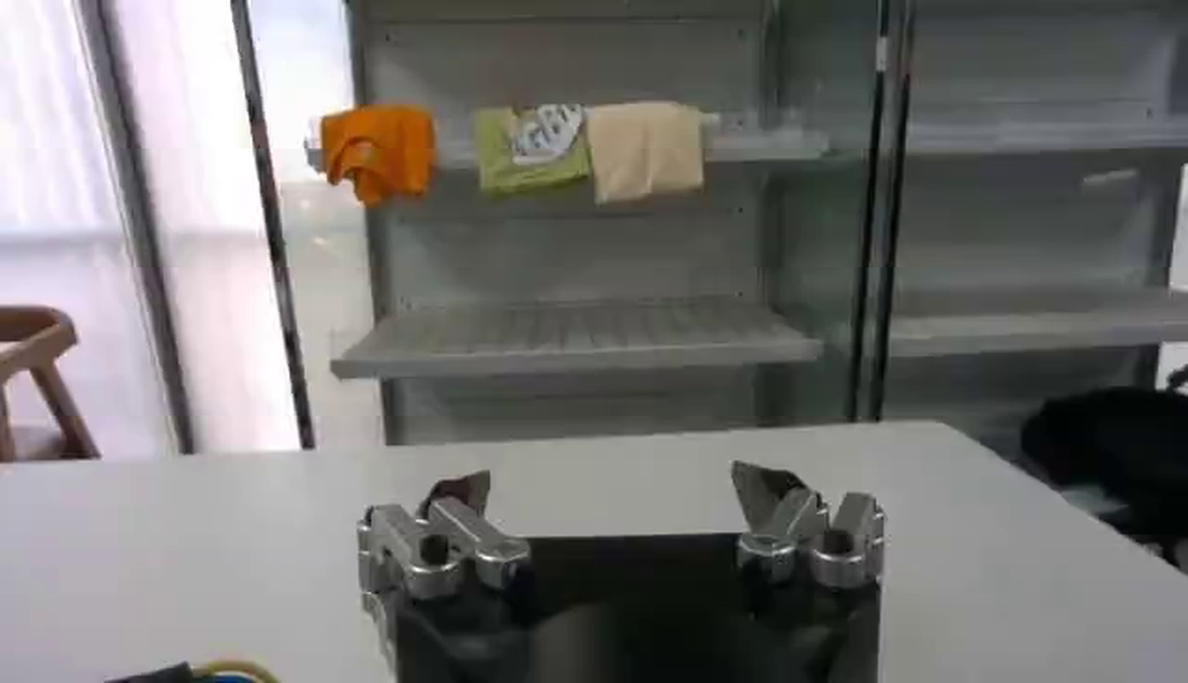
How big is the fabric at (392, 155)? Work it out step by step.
Actual span ≈ 18.0 cm
Opposite edges: (325, 155), (433, 155)
Span in pixels = 433 − 325 = 108 px
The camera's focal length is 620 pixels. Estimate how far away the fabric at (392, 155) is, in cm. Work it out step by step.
Depth = focal length × actual span ÷ span in pixels = 620 × 18.0 ÷ 108 = 103.3 cm
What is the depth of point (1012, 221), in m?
1.475
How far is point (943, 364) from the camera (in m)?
1.507
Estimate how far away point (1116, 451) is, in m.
1.195
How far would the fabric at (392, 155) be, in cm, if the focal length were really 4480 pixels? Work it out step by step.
Depth = focal length × actual span ÷ span in pixels = 4480 × 18.0 ÷ 108 = 746.7 cm
